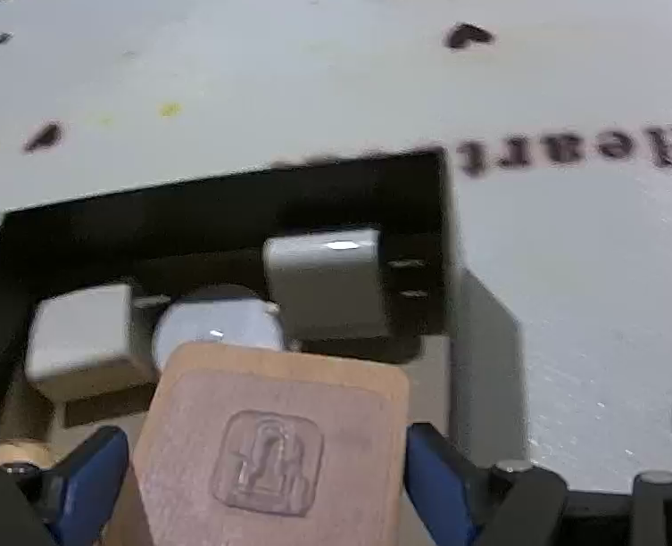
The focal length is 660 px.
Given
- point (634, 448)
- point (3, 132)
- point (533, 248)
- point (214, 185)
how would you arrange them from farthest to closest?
1. point (3, 132)
2. point (533, 248)
3. point (214, 185)
4. point (634, 448)

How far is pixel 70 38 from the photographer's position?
50.4 cm

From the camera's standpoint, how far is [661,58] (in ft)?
1.042

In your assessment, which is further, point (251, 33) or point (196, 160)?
point (251, 33)

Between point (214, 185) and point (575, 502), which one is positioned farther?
point (214, 185)

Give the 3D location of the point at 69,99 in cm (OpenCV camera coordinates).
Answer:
(-19.1, -12.7, 44.2)

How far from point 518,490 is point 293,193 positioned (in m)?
0.173

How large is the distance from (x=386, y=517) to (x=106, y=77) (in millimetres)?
419

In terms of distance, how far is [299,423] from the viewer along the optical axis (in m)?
0.124

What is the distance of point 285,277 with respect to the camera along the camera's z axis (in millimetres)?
244

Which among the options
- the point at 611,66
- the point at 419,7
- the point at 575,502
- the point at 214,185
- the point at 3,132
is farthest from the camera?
the point at 3,132

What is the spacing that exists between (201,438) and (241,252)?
0.159m

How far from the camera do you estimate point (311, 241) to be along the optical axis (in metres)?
0.244

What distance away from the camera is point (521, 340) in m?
0.248

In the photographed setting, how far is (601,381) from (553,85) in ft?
0.547

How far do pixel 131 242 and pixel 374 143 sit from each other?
5.18 inches

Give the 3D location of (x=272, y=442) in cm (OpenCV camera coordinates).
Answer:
(-1.2, 3.2, 12.1)

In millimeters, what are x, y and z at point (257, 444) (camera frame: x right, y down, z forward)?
(-14, 32, 121)

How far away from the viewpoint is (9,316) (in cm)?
26.7

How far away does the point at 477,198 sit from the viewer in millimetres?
294

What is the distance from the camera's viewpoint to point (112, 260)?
0.287 m

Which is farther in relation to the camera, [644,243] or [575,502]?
[644,243]

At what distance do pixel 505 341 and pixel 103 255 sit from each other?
0.577 ft
